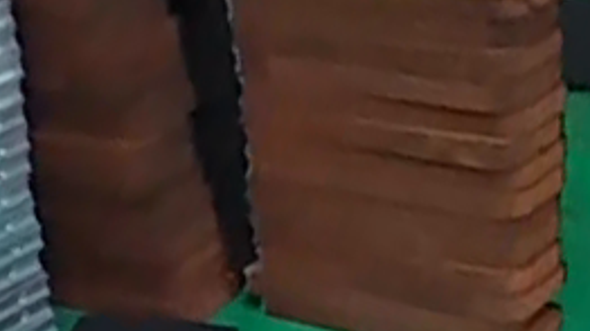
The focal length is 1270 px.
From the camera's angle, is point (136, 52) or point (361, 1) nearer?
point (361, 1)

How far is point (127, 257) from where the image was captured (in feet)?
2.442

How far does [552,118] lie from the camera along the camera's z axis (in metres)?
0.652

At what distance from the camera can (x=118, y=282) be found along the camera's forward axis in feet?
2.487

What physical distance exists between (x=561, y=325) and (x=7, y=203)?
0.318 m

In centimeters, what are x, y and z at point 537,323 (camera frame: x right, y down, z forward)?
(13.2, 8.6, 70.0)

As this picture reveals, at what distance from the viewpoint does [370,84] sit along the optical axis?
64.5cm

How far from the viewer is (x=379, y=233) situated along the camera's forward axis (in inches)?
27.21

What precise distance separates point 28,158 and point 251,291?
154 mm

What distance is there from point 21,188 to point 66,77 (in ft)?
0.222

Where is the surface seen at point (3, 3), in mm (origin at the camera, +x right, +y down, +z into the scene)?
(-152, -85, 655)

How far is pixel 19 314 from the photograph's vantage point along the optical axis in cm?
71.5

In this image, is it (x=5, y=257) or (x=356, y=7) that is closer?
(x=356, y=7)

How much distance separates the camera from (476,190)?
2.136 ft

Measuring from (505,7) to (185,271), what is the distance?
0.252 meters

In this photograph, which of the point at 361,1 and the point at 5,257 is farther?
the point at 5,257

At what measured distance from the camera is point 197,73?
0.703 meters

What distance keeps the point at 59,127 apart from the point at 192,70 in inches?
3.26

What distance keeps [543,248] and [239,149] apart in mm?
174

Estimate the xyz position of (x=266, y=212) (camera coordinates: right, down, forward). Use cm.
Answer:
(-1.6, 2.7, 72.0)

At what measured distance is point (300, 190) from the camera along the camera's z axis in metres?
0.704
